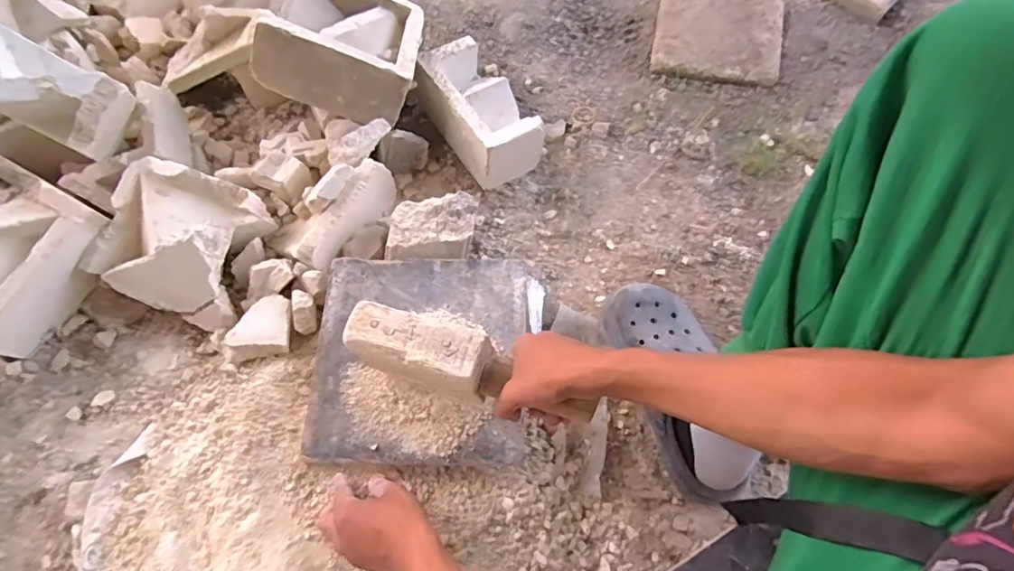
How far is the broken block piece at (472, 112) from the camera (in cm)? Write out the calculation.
Edge pixels: (430, 49), (525, 174)
True size parallel to the image plane ≈ 23.6 cm
Size in pixels = √((525 − 430)² + (174 − 49)²) = 157 px
Focal length ≈ 540 px
Depth = focal length × true size ÷ size in pixels = 540 × 23.6 ÷ 157 = 81.2 cm
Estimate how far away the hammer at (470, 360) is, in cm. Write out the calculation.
Edge pixels: (342, 331), (598, 403)
True size parallel to the image plane ≈ 25.4 cm
Size in pixels = √((598 − 342)² + (403 − 331)²) = 266 px
Depth = focal length × true size ÷ size in pixels = 540 × 25.4 ÷ 266 = 51.6 cm
